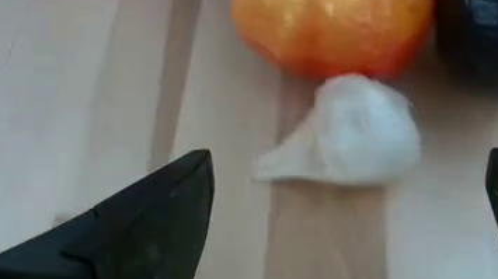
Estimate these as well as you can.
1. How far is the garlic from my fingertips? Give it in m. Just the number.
0.048
